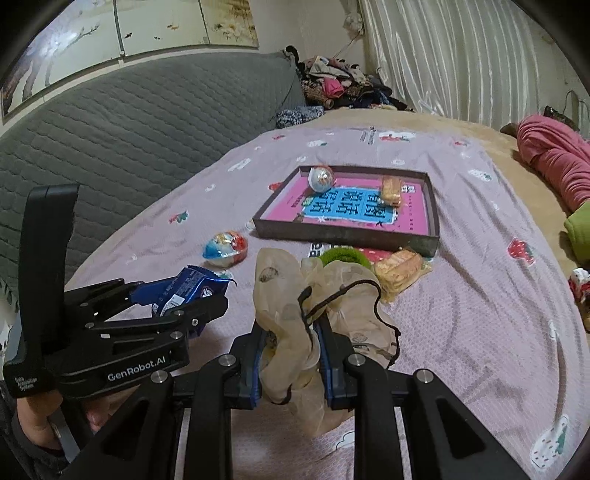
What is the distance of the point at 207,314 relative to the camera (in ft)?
0.496

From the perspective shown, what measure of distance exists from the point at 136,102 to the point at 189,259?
695 millimetres

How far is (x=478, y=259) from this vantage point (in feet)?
0.810

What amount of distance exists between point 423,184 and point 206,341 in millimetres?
490

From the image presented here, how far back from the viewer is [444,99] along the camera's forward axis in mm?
1538

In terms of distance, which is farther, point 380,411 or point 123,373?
point 123,373

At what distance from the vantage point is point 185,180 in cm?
76.9

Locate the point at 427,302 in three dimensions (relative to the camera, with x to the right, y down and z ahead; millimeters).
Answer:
(155, 51, 224)

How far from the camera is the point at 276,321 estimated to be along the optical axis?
0.303 ft

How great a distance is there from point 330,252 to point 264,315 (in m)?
0.218

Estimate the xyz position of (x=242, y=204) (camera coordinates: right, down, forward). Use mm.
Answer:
(-114, -119, 489)

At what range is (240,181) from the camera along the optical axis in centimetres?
58.8

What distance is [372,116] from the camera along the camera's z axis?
1.102m

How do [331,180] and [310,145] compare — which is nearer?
[331,180]

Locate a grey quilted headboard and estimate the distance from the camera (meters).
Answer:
(122, 122), 0.496 meters

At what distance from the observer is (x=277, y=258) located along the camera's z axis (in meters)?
0.110

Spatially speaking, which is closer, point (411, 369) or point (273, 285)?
point (273, 285)

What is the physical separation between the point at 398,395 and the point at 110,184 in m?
0.814
